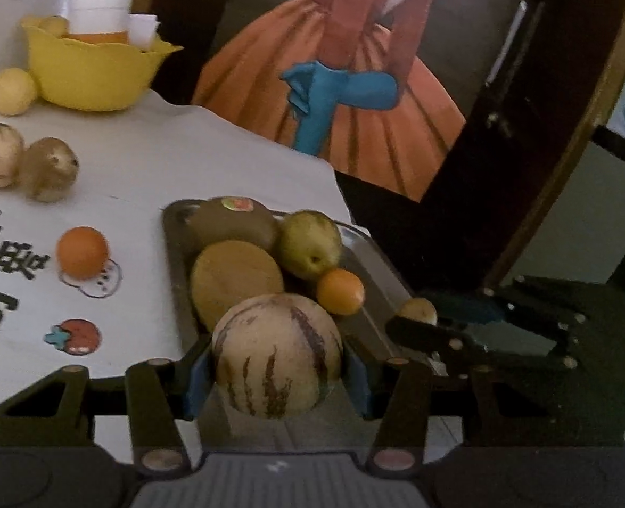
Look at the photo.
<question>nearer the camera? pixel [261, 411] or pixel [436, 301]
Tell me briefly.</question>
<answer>Pixel [261, 411], by the look of it.</answer>
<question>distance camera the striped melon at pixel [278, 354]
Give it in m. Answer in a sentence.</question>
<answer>It's 0.128 metres away.</answer>
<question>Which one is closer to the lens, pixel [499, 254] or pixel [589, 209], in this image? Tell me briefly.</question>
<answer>Should be pixel [589, 209].</answer>
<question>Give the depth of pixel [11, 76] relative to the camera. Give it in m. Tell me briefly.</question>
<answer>Roughly 0.306 metres.</answer>
